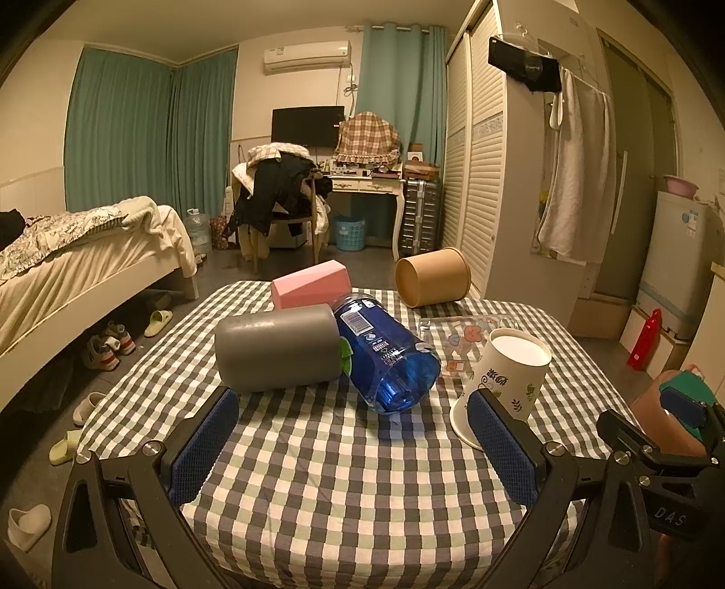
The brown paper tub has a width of 3 inches.
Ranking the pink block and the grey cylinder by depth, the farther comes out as the pink block.
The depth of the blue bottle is 8 inches.
